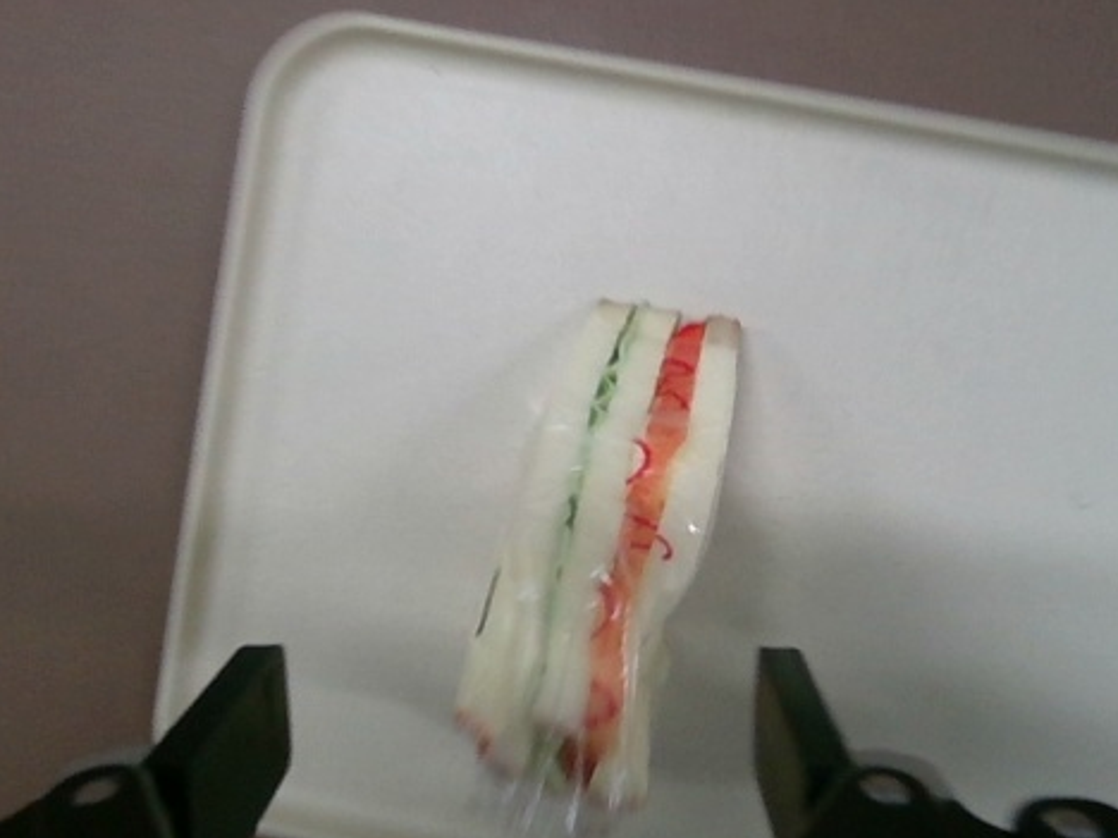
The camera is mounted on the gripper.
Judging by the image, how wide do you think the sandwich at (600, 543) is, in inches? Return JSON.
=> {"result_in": 1.9}
